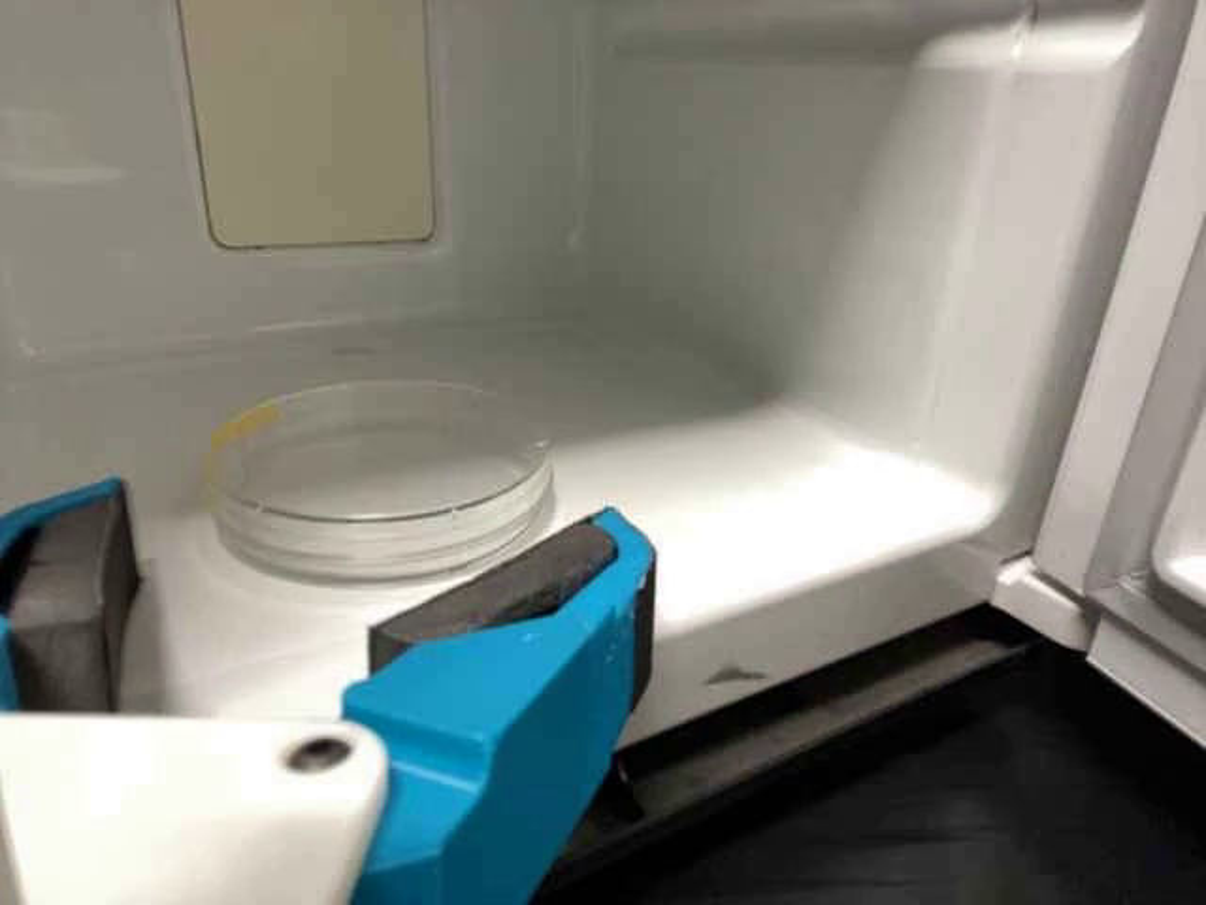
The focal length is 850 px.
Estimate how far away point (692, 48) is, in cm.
36.0
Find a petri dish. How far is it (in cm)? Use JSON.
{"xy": [370, 479], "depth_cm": 26.1}
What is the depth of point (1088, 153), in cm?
22.2
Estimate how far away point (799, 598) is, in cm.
23.1
